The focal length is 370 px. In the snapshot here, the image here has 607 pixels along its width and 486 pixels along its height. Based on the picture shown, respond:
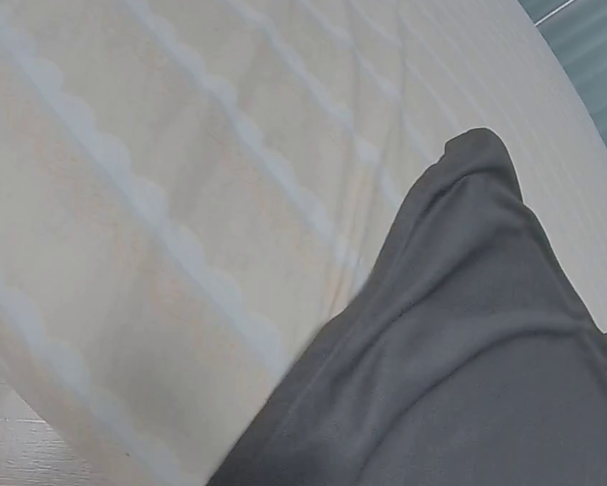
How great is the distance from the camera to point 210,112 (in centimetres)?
20.5

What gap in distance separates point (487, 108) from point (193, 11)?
0.366 meters

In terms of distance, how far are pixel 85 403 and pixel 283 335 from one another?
99 mm

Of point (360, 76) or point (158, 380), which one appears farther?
point (360, 76)

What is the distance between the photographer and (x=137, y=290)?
0.154 m

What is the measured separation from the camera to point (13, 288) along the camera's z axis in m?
0.134

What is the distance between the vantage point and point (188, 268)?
0.169 m

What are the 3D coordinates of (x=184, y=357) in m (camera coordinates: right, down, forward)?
(-0.053, 0.049, 0.155)

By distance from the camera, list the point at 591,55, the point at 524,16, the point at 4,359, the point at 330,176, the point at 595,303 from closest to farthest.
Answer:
the point at 4,359, the point at 330,176, the point at 595,303, the point at 524,16, the point at 591,55

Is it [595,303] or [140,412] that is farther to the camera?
[595,303]

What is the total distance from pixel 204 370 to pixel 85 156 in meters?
0.113

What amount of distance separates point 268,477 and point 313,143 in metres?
0.196

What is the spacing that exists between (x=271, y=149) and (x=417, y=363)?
0.511ft

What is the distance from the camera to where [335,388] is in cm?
18.4

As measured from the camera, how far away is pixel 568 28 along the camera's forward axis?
46.44 inches

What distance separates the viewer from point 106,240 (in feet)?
0.503

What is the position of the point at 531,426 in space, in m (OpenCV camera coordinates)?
(0.203, 0.152, 0.269)

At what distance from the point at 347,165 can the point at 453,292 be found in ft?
0.381

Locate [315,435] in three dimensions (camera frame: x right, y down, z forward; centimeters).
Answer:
(0.6, 9.5, 17.0)

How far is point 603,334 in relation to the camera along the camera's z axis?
422 millimetres

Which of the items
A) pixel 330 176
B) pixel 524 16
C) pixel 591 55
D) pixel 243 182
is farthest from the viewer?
pixel 591 55

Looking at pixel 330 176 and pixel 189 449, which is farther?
pixel 330 176

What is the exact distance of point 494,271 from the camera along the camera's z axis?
0.297 m
